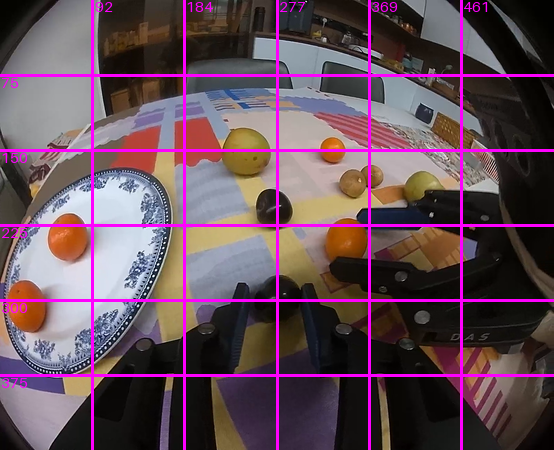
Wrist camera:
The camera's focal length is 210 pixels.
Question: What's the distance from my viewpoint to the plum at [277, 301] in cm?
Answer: Approx. 10.9 cm.

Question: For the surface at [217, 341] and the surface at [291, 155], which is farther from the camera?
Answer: The surface at [291, 155].

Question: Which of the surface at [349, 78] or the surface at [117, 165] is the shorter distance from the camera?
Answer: The surface at [117, 165].

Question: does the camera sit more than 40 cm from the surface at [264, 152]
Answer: No.

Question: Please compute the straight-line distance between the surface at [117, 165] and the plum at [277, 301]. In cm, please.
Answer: Approx. 26.6 cm.

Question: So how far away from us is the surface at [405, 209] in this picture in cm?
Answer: Approx. 13.6 cm.

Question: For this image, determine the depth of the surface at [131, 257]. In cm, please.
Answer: Approx. 12.5 cm.

